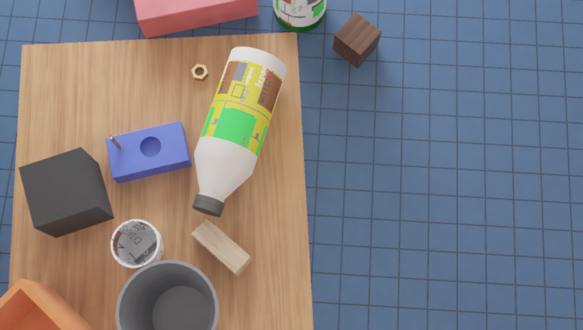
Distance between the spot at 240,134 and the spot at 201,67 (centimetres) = 12
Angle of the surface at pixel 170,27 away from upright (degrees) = 0
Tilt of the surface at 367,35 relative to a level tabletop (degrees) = 0
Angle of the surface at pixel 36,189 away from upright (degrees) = 90
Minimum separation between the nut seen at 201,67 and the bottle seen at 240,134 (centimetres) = 3
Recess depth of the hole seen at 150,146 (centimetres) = 1
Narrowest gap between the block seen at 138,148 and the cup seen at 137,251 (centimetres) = 5
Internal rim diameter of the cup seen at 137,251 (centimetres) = 4
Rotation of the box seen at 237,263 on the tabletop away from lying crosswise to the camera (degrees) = 41
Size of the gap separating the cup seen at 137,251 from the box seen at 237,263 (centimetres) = 3
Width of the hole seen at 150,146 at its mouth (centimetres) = 2
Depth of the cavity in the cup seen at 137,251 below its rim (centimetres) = 5
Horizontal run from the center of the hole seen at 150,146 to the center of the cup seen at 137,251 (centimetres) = 10
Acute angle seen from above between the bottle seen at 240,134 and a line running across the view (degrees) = 73
